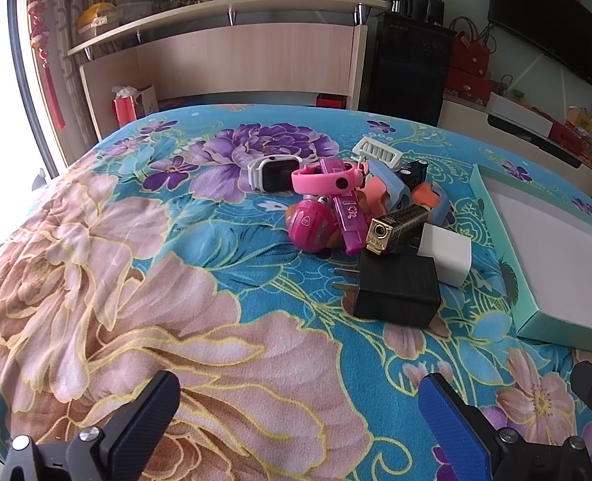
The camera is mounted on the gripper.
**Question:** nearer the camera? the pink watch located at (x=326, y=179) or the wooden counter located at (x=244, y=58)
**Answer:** the pink watch

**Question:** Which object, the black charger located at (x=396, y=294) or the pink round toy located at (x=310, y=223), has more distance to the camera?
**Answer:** the pink round toy

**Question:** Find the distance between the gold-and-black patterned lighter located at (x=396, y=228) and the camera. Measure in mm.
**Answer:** about 171 millimetres

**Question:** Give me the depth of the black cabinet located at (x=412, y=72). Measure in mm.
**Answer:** about 1065 millimetres

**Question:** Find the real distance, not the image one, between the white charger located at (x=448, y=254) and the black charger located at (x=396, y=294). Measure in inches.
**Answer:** about 2.6 inches

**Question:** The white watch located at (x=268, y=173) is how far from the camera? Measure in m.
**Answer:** about 0.265 metres

